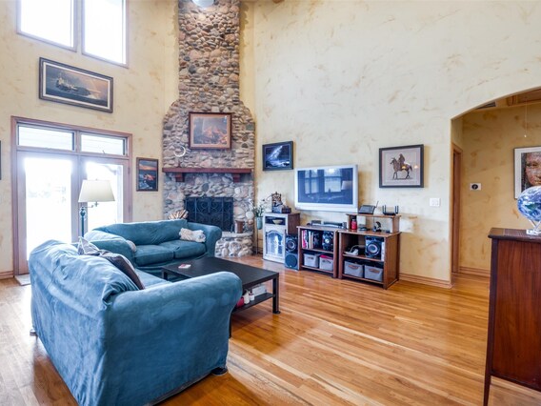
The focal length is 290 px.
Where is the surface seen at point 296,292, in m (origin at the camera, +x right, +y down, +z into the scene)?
(0.34, 1.17, 3.84)

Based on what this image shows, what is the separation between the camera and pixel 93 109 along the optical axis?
505cm

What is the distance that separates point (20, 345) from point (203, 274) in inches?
64.0

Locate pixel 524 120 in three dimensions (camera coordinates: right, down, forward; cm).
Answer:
(376, -122, 451)

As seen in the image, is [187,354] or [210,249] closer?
[187,354]

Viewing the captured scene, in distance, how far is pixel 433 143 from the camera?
4.18m

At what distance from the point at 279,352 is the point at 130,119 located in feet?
16.7

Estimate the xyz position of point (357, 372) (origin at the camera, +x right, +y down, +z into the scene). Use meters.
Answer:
(0.63, 1.23, 2.15)

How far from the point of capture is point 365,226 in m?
4.64

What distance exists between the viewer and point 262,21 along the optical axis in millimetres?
6190

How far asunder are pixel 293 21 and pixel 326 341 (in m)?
5.65

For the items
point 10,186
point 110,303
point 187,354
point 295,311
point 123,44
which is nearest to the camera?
point 110,303

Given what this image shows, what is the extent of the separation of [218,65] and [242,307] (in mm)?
5225

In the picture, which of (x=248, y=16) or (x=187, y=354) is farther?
(x=248, y=16)

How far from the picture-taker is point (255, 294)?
3.06m

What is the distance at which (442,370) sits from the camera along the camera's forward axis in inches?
86.9

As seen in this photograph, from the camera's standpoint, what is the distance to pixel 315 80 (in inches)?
211

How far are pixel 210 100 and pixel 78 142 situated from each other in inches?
103

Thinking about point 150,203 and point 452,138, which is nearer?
point 452,138

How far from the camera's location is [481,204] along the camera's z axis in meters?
4.84

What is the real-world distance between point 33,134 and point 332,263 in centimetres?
515

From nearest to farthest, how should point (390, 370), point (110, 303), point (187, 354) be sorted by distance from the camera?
point (110, 303), point (187, 354), point (390, 370)

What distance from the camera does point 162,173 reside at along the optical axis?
5981 millimetres
